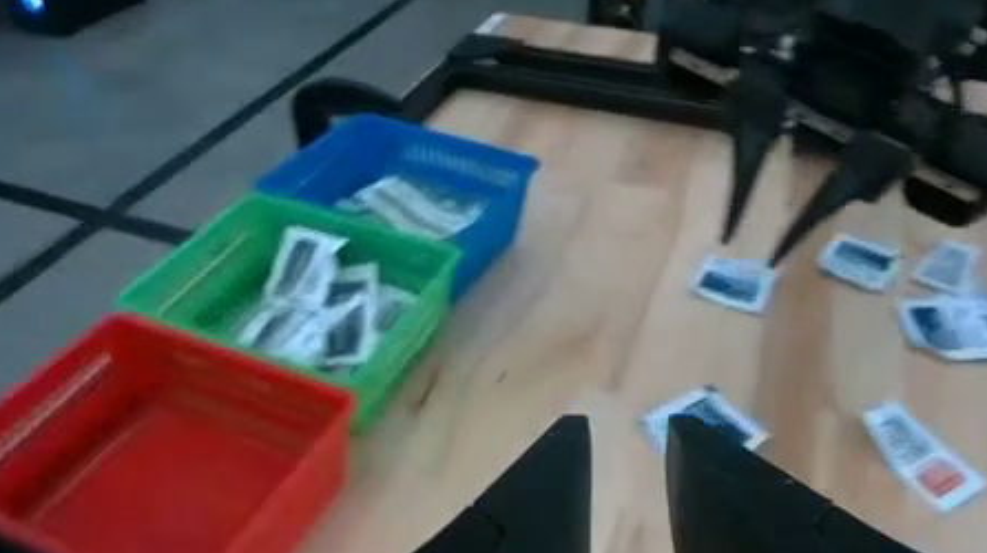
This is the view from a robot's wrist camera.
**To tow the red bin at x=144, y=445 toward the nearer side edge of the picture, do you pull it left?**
Yes.

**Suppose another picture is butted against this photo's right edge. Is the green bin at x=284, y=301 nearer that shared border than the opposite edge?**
No.

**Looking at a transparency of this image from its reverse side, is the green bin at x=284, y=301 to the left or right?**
Right.

